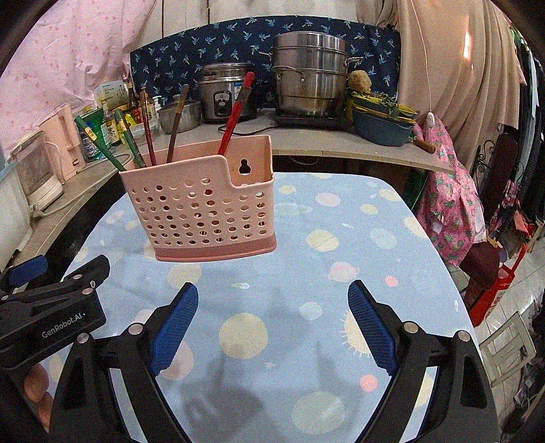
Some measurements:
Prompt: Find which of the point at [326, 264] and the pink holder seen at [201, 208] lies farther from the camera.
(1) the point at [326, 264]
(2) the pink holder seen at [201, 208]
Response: 1

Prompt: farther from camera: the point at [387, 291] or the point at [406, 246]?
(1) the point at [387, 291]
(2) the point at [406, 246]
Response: 2

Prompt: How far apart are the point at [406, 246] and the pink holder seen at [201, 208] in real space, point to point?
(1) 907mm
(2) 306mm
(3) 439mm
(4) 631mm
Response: 2

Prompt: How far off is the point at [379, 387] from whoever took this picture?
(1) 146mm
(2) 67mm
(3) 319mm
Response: 1

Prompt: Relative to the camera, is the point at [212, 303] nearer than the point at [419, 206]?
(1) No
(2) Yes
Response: 2

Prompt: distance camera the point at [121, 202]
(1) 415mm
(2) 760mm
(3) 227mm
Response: 1

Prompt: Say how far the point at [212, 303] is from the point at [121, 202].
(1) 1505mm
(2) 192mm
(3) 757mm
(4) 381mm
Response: 4

